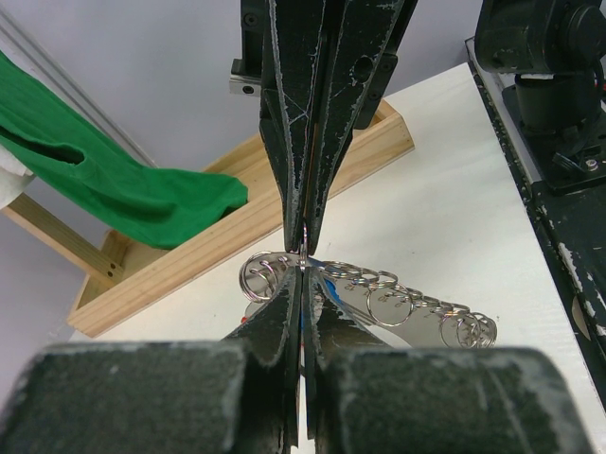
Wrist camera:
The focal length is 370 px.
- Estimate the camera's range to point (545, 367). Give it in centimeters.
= 3.2
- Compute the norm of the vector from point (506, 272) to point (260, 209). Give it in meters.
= 0.302
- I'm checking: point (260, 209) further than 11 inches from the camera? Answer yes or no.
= yes
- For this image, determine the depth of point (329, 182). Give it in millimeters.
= 157
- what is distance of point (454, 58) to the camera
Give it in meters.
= 0.638
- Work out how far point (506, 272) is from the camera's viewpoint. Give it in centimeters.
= 30.3
